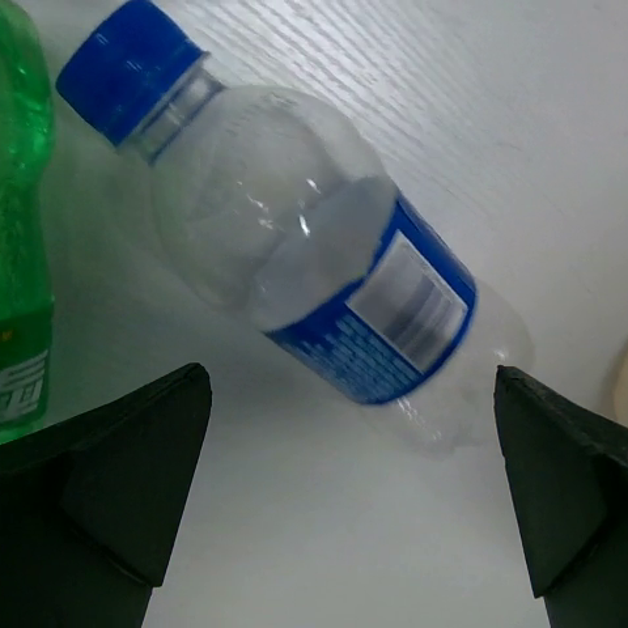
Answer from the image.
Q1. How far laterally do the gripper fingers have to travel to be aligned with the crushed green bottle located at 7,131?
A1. To line the gripper up with the crushed green bottle located at 7,131, it needs to move 7.4cm to the left.

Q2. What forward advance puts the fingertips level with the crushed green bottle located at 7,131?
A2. Along the tool axis, the crushed green bottle located at 7,131 sits beyond the tool tip by 2.0cm.

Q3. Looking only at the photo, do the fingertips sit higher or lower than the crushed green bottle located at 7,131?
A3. In the photo, the fingertips appear lower than the crushed green bottle located at 7,131.

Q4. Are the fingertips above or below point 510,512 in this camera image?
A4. In the camera image, the fingertips are above point 510,512.

